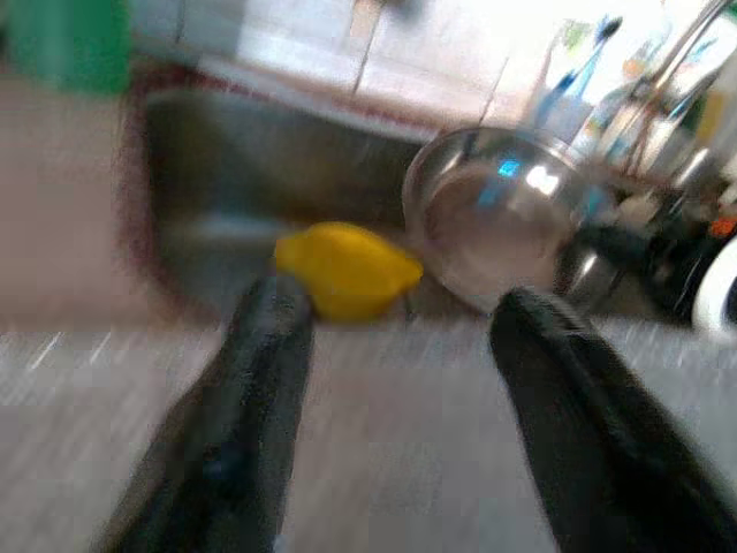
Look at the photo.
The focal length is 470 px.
lens-to-pixel (344,529) distance (centimetres): 11.1
straight-line distance pixel (407,529) to pixel (578,67) (centimetres): 53.2
measured depth of pixel (677,249) (centimetres): 27.0
